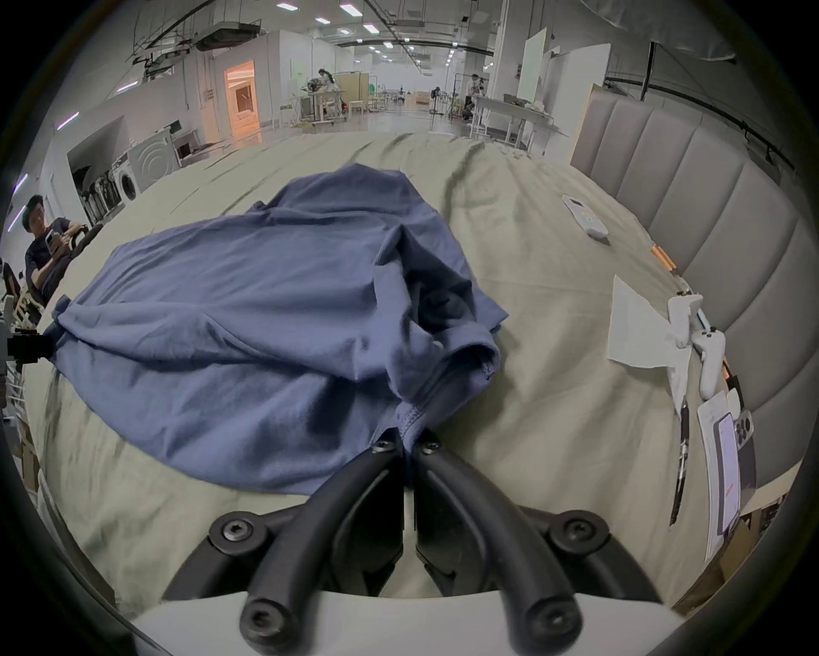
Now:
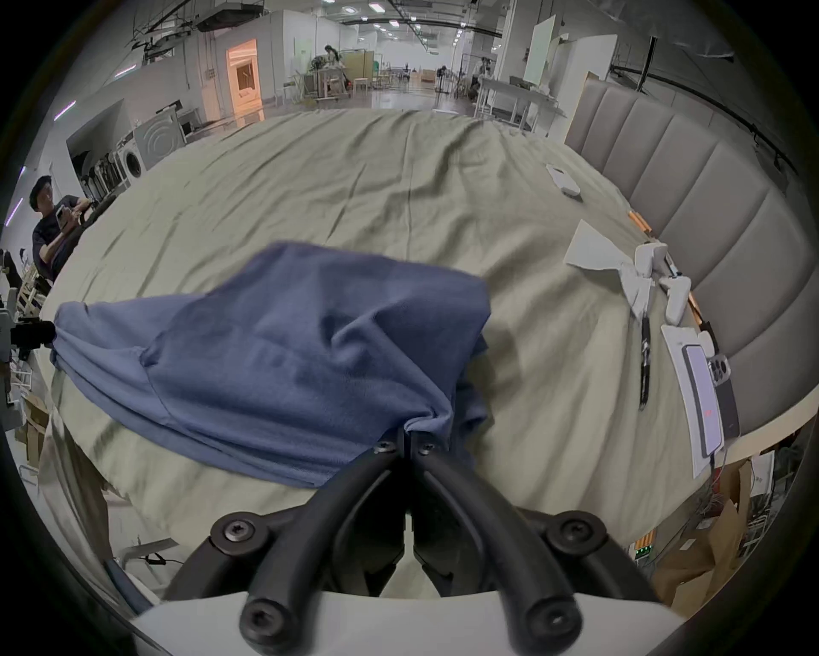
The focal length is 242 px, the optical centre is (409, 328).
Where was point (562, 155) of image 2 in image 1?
[573, 180]
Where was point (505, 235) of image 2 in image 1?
[535, 325]
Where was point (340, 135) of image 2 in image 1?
[320, 166]
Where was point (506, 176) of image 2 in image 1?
[524, 219]
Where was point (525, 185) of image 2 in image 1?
[548, 230]
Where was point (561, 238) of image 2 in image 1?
[600, 313]
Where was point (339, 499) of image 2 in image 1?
on the gripper
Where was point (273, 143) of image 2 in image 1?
[246, 177]
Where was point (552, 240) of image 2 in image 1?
[591, 320]
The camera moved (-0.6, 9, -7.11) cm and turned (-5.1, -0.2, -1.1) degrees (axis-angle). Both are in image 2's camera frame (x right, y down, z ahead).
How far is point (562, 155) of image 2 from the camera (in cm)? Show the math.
Match in image 1: (573, 180)
Lens distortion: too large to triangulate
Depth ≈ 52.8 cm
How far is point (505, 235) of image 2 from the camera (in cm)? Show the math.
Match in image 1: (535, 325)
Lens distortion: too large to triangulate
Depth ≈ 25.0 cm
